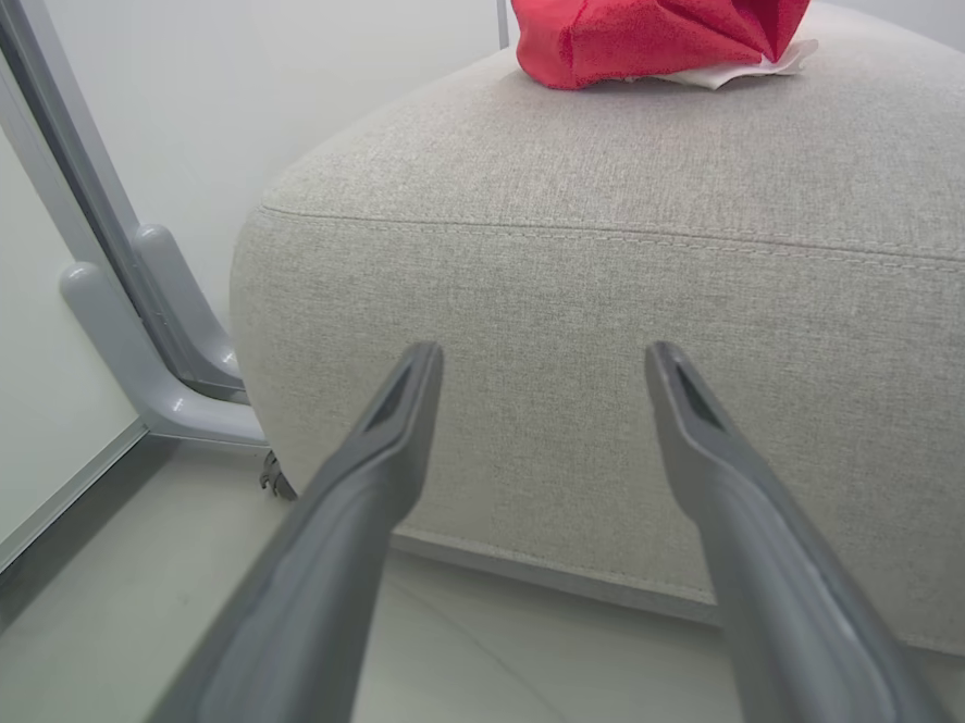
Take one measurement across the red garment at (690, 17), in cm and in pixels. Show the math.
True size ≈ 17.6 cm
Edge pixels: (516, 17), (804, 17)
Size in pixels = 804 − 516 = 288 px
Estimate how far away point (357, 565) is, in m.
0.069
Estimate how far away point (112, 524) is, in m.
0.503
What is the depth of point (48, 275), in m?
0.424
